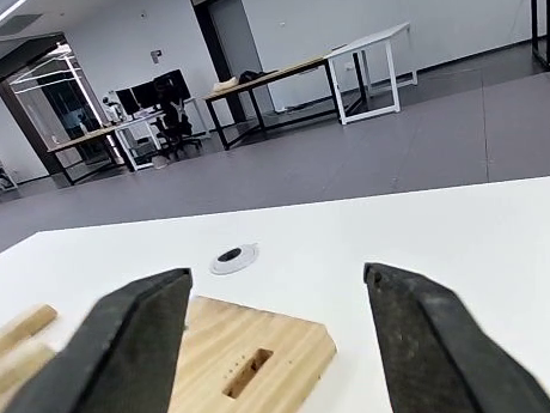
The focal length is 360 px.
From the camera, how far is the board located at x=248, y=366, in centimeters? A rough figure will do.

Approx. 21 centimeters

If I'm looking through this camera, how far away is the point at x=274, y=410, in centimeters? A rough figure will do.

Approx. 18 centimeters

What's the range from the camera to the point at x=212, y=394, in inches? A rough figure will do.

Approx. 8 inches

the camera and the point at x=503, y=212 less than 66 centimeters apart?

Yes

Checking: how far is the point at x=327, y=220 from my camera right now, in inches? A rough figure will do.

Approx. 16 inches

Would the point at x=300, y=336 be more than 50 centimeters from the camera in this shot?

No

